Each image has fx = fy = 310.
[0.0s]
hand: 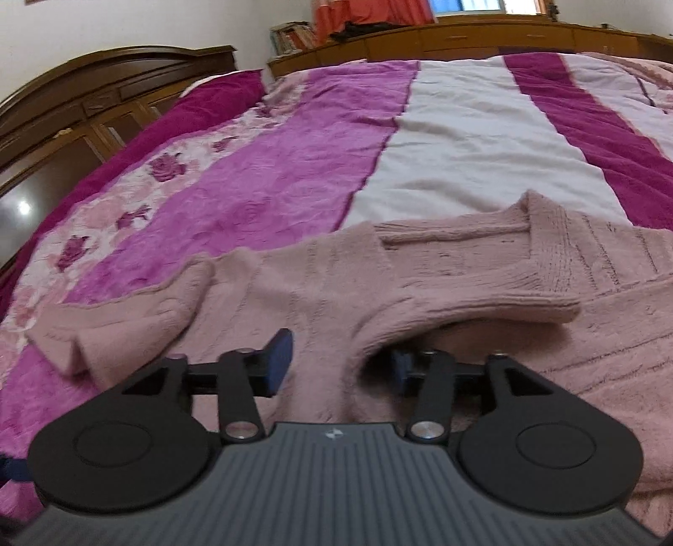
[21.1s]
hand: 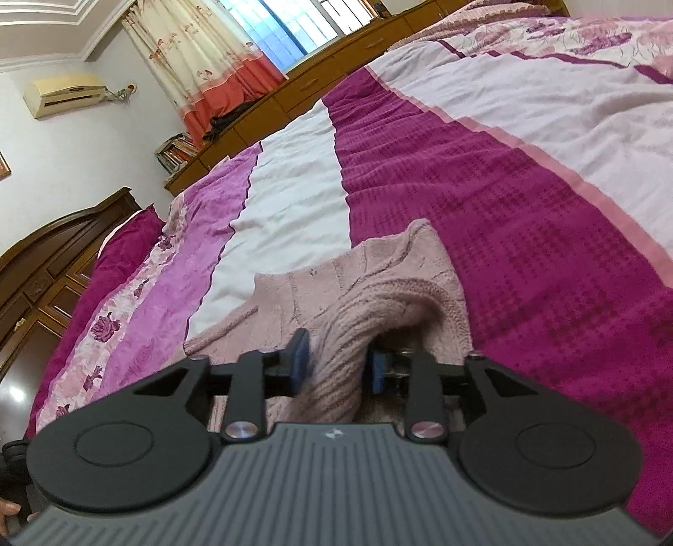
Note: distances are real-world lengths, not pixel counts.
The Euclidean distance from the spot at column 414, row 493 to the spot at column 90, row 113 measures 3014 mm.
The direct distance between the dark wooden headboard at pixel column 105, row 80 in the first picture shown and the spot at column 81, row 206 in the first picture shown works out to 849 mm.
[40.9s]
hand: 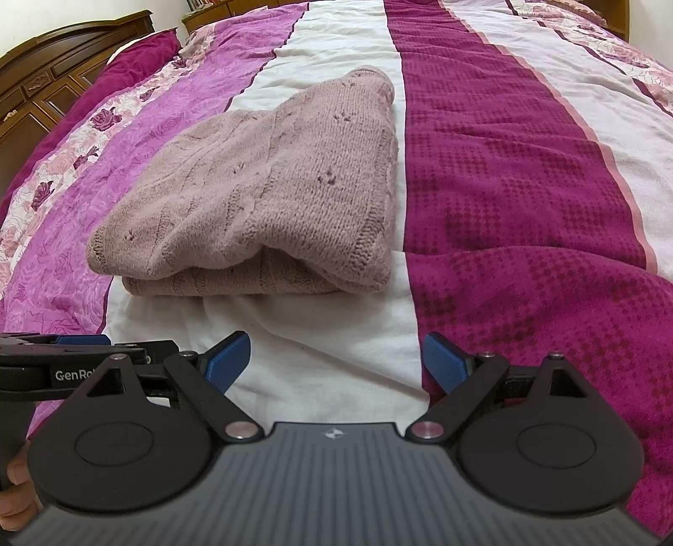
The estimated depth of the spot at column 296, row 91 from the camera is 419 mm.
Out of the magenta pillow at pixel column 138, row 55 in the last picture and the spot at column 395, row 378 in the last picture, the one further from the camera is the magenta pillow at pixel column 138, row 55 in the last picture.
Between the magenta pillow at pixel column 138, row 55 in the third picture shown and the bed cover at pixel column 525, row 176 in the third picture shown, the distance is 1506 mm.
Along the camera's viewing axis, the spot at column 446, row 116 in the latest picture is 278 mm out.
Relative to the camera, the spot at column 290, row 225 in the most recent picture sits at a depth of 138 mm.
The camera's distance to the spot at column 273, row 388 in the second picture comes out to 92 mm.
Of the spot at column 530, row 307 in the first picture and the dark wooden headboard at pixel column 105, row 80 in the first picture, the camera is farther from the dark wooden headboard at pixel column 105, row 80 in the first picture.
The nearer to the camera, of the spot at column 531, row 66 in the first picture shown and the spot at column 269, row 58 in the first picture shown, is the spot at column 531, row 66 in the first picture shown.
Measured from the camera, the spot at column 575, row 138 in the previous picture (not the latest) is 187 mm away.
